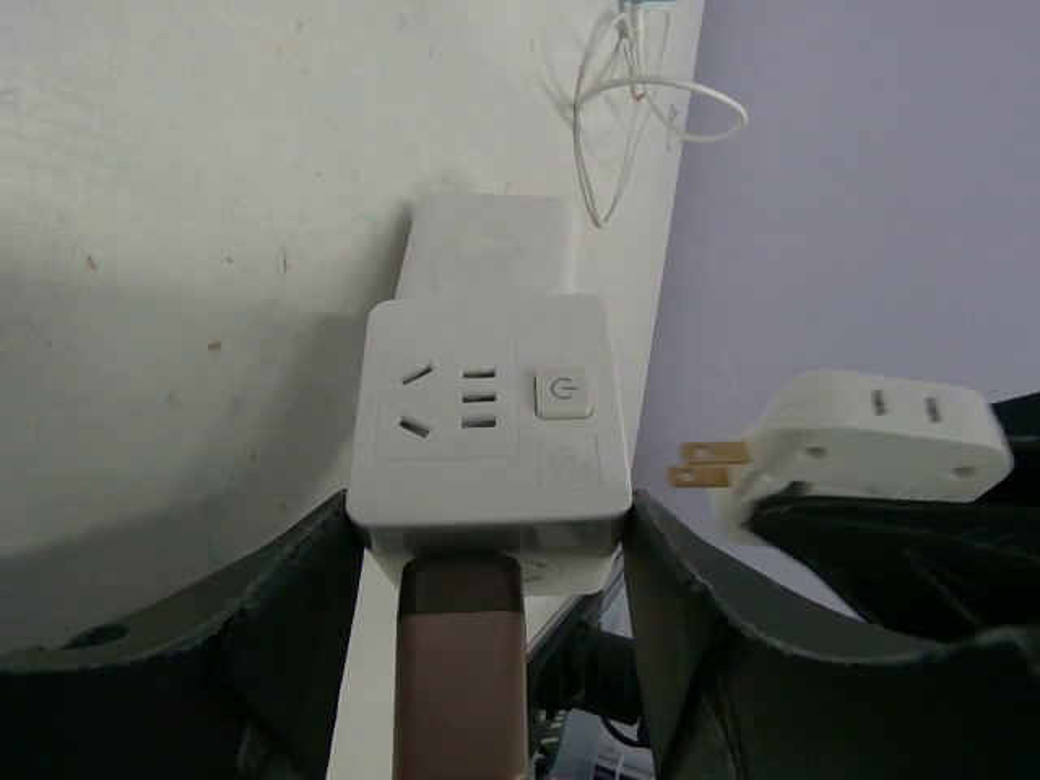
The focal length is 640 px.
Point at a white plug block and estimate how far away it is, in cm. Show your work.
Pixel: (475, 462)
Opposite edges: (355, 445), (624, 445)
Size in pixels = 624 − 355 = 269 px
Actual size ≈ 5.7 cm
Depth = focal length × actual size / size in pixels = 640 × 5.7 / 269 = 13.6 cm
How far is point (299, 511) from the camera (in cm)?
18.3
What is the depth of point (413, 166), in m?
0.209
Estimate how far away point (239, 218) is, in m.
0.145
